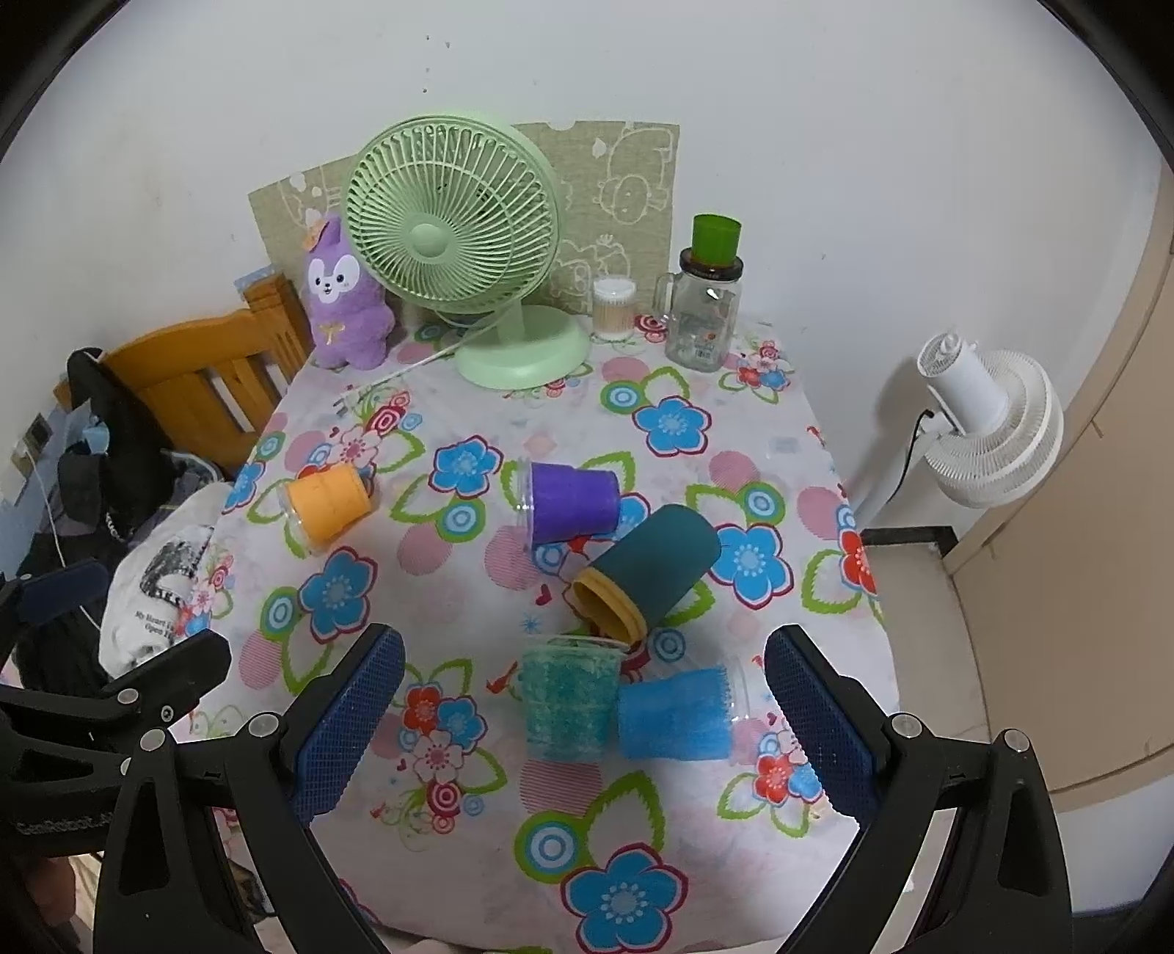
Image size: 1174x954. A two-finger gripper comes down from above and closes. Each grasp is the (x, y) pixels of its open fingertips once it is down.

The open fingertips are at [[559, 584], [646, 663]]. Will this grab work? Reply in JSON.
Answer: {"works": false, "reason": "off_balance"}

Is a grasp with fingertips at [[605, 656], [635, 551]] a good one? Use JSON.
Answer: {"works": false, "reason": "finger_hits_object"}

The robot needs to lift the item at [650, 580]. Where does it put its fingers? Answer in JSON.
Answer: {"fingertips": [[611, 538], [690, 613]]}

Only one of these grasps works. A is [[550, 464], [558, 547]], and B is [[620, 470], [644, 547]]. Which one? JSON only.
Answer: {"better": "A", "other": "slips"}

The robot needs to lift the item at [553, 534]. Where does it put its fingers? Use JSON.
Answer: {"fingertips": [[520, 519], [621, 483]]}

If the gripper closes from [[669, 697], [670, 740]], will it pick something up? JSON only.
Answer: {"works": false, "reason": "too_narrow"}

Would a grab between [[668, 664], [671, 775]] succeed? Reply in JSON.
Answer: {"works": true}

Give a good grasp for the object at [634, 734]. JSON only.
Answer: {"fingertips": [[641, 783], [643, 660]]}

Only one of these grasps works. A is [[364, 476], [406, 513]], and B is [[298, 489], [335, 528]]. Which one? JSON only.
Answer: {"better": "B", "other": "slips"}

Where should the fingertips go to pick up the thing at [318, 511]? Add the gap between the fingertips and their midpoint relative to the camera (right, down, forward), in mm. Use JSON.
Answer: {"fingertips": [[297, 532], [363, 473]], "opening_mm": 88, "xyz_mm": [-240, 0, 381]}

